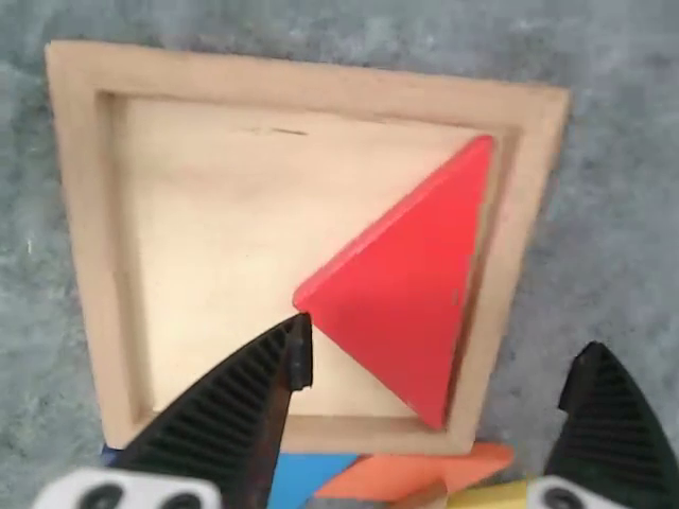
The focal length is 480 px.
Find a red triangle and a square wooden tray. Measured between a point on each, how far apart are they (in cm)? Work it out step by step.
Red triangle: pixel (387, 299), depth ≈ 14.2 cm
Square wooden tray: pixel (220, 174), depth ≈ 12.9 cm
Difference across the image ≈ 5.8 cm
Depth difference = 14.2 - 12.9 = 1.3 cm
Total distance = √(difference across the image² + depth difference²) = √(5.8² + 1.3²) = 5.9 cm
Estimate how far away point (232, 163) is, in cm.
12.9
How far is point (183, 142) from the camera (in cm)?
12.6
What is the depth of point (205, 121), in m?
0.12
